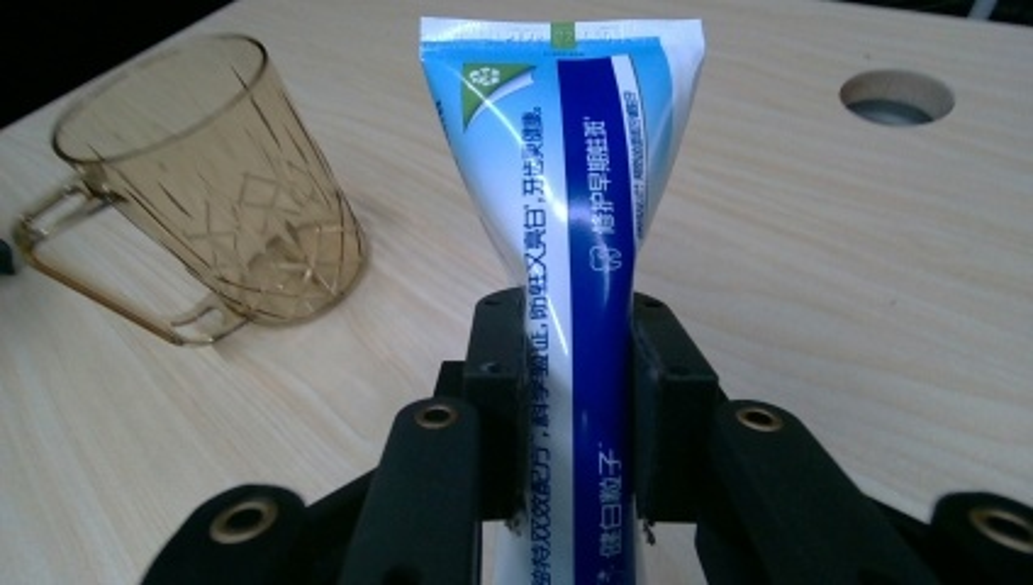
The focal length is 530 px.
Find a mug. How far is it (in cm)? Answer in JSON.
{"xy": [183, 142], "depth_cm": 16.4}
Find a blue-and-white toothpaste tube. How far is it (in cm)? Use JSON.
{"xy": [561, 96], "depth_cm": 8.6}
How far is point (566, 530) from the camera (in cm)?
8.3
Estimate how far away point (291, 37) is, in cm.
43.7
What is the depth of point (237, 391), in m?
0.228
